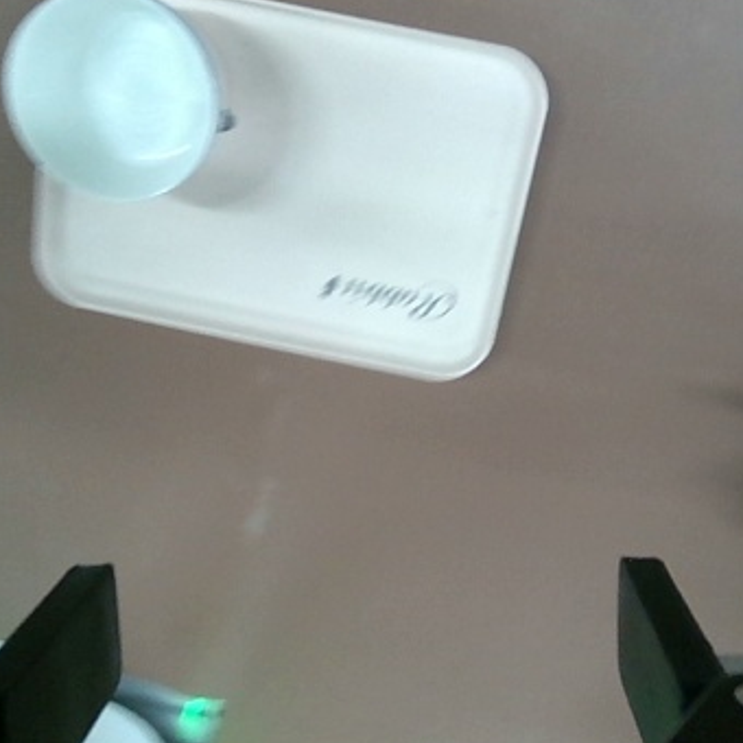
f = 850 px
**Question:** Measured only along the gripper's pointing direction, how far away from the fingertips is the light blue cup near x=110, y=95? Reply in plain English.
**Answer:** Looks like 360 millimetres.

**Question:** What's the horizontal offset of the light blue cup near x=110, y=95 from the tool tip in this view? Reply in plain English.
**Answer:** Probably 182 millimetres to the left.

**Question:** Is the light blue cup near x=110, y=95 higher or lower than the gripper's aim point in the wrist camera, and by what distance? Reply in plain English.
**Answer:** Estimate: 129 millimetres up.

